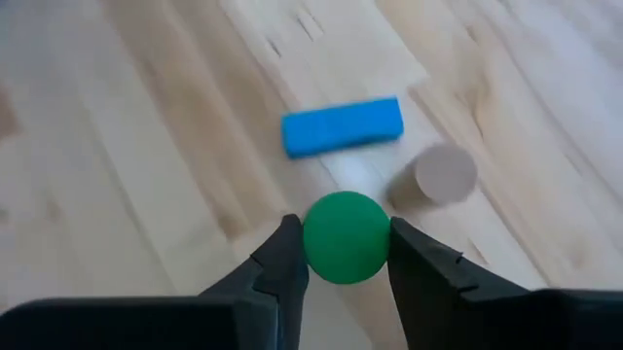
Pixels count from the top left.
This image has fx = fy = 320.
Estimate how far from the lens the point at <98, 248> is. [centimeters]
20.5 centimetres

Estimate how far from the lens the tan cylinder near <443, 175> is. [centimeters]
15.0 centimetres

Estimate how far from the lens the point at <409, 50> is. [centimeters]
22.9 centimetres

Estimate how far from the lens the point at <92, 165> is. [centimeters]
21.7 centimetres

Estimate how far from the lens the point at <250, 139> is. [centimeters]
21.8 centimetres

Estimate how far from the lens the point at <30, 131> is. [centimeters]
22.3 centimetres

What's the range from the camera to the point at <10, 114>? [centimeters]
22.6 centimetres

